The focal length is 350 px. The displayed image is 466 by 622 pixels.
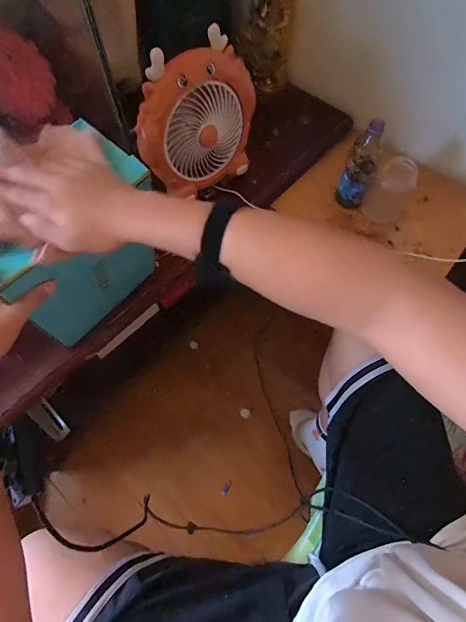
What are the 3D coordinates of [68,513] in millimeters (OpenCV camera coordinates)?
(-444, 548, 939)

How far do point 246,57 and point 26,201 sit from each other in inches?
31.75

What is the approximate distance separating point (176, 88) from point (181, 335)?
71.7 centimetres

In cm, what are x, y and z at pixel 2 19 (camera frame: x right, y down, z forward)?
(-39.2, -49.4, 58.9)

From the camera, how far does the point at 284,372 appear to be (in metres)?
1.09

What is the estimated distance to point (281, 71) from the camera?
34.60 inches

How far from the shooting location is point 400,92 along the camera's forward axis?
0.79 metres

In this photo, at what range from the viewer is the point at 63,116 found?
0.73m

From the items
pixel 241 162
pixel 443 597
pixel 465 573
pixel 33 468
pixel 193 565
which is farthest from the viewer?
pixel 33 468

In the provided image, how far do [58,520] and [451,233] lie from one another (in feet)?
4.01

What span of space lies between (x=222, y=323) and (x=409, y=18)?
0.84 m

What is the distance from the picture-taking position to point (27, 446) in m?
0.96

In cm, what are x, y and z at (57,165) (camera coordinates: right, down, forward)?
(-19.3, -16.0, 38.3)

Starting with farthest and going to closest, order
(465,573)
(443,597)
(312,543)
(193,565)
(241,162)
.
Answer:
1. (241,162)
2. (312,543)
3. (193,565)
4. (465,573)
5. (443,597)

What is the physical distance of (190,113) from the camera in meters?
0.63

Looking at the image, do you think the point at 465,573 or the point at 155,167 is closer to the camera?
the point at 465,573

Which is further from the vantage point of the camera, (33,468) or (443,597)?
(33,468)

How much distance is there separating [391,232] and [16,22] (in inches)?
32.54

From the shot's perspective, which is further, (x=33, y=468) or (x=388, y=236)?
(x=33, y=468)

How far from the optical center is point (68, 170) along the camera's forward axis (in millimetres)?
373

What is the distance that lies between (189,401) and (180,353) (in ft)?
0.50

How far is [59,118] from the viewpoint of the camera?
2.394 ft

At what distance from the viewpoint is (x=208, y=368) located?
1126mm
